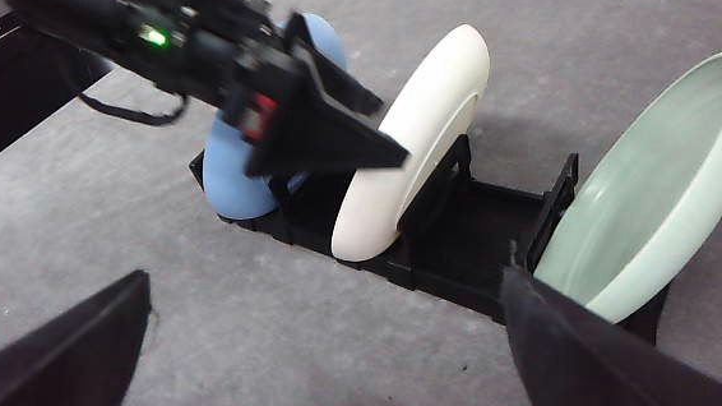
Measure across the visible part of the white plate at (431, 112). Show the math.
Physical span ≈ 16.8 cm
Edge pixels: (337, 257), (481, 38)
Apparent span = sqrt((481 - 337)^2 + (257 - 38)^2) = 262 px
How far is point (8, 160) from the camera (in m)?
0.83
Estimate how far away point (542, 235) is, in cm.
41.0
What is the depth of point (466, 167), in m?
0.49
